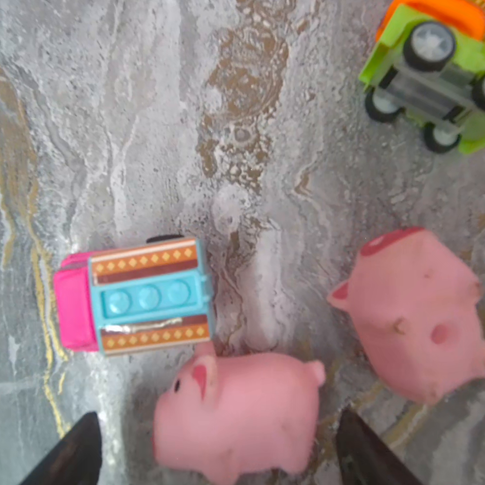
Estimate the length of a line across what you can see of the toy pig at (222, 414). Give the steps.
Actual size ≈ 4.3 cm
Edge pixels: (156, 403), (315, 431)
Size in the image = √((315 - 156)² + (431 - 403)²) = 161 px
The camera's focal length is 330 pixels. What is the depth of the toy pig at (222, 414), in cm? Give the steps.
Distance = focal length · actual size / size in the image = 330 · 4.3 / 161 = 8.8 cm
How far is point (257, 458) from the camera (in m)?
0.08
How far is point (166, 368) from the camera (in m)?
0.11
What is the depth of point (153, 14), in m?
0.13
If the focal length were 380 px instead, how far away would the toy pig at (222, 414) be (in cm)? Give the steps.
Distance = focal length · actual size / size in the image = 380 · 4.3 / 161 = 10.1 cm
